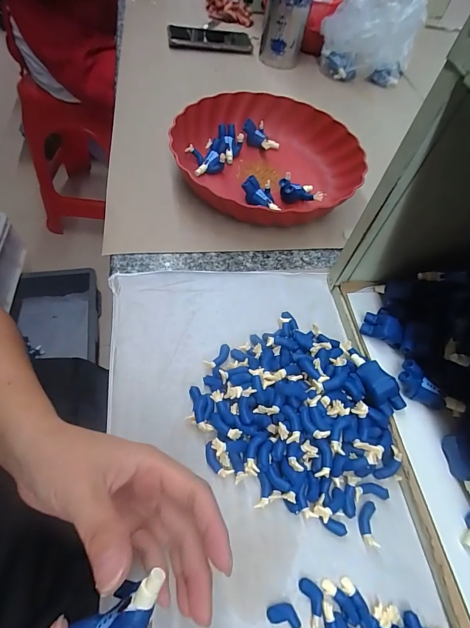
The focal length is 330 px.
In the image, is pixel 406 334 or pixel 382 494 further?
pixel 406 334

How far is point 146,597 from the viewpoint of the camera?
14.3 cm

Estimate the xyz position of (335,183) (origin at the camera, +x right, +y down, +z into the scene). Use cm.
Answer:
(13.6, -17.8, 45.6)

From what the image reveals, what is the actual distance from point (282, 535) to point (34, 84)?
4.018 ft

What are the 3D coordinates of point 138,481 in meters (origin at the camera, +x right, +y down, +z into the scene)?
(-0.057, 0.098, 0.196)

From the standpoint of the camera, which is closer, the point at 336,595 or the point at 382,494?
the point at 336,595

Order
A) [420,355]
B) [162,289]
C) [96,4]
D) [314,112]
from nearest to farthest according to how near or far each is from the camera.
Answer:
[420,355]
[162,289]
[314,112]
[96,4]

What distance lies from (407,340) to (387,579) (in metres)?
0.182

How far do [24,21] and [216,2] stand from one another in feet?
1.545

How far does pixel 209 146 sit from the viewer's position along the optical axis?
17.61 inches

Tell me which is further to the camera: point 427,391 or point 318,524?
point 427,391

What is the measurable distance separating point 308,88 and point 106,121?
1.935 ft

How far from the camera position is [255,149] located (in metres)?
0.489

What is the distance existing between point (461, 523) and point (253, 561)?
0.156 m

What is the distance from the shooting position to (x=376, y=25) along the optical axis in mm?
538

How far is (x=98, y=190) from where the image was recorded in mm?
1444

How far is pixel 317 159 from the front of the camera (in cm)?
47.8

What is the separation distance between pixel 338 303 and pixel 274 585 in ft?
0.825

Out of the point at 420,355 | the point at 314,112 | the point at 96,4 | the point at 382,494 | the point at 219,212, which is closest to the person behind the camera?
the point at 382,494

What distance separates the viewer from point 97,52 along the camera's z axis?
2.593 ft

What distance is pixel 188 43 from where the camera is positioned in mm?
628

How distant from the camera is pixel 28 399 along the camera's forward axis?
234mm

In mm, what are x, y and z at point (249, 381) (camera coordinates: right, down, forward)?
(12, 56, 280)
